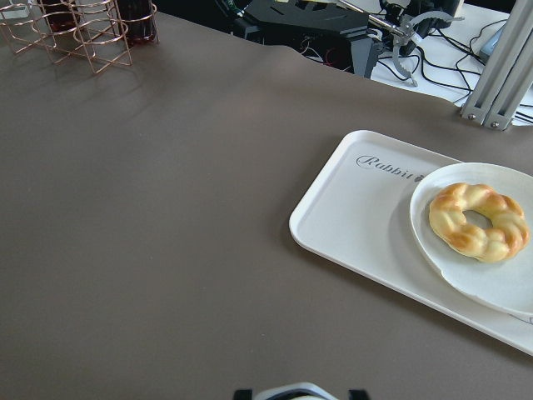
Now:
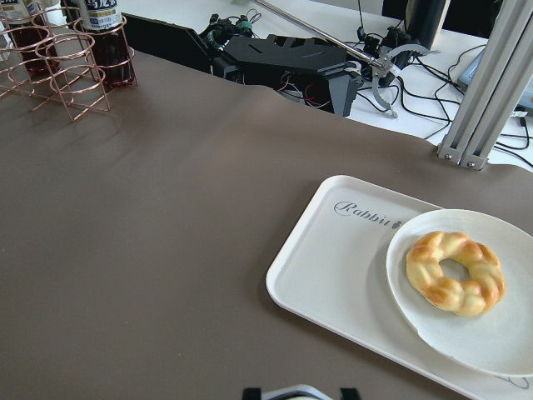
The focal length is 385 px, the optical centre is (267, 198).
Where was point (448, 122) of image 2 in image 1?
[469, 92]
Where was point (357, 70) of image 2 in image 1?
[378, 37]
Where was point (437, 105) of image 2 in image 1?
[458, 75]
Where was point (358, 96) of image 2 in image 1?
[378, 63]
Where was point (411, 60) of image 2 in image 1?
[433, 31]
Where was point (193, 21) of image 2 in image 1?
out of view
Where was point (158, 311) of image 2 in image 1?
[182, 249]
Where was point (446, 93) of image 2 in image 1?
[467, 64]
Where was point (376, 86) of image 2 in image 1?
[397, 55]
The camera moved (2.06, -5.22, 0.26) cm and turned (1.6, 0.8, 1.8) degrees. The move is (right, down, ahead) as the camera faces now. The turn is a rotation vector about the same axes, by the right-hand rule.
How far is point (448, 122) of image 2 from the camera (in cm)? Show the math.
Same point in image 1: (469, 92)
Lens distortion: small
Without the rotation = (469, 92) rotated by (-1.6, -0.8, -1.8) degrees = (458, 98)
Parallax in y = 98 - 122 = -24 px
Pixels from centre = 98 - 198 = -100 px
Depth = (focal length * move down - pixels from centre * move ahead) / parallax = (385 * (-5.22) - (-100) * 0.26) / (-24) = (-2009.7 - (-26)) / (-24) = -1983.7 / (-24) = 82.7 cm
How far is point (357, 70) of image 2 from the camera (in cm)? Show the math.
Same point in image 1: (378, 37)
Lens distortion: small
Without the rotation = (378, 37) rotated by (-1.6, -0.8, -1.8) degrees = (366, 47)
Parallax in y = 47 - 70 = -23 px
Pixels from centre = 47 - 198 = -151 px
Depth = (focal length * move down - pixels from centre * move ahead) / parallax = (385 * (-5.22) - (-151) * 0.26) / (-23) = (-2009.7 - (-39.26)) / (-23) = -1970.44 / (-23) = 85.7 cm
